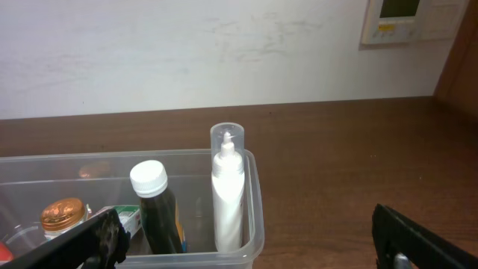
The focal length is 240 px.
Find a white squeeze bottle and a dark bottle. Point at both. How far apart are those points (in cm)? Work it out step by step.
White squeeze bottle: pixel (228, 161), depth ≈ 21.0 cm
Dark bottle: pixel (158, 208), depth ≈ 20.2 cm
Gap across the image ≈ 7.0 cm
Depth gap = 21.0 - 20.2 = 0.8 cm
Distance = sqrt(gap across the image^2 + depth gap^2) = sqrt(7.0^2 + 0.8^2) = 7.0 cm
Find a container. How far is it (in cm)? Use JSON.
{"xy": [40, 179], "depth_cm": 27.5}
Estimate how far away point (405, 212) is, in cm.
30.7
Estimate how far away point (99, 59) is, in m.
0.562
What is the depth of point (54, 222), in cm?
21.5
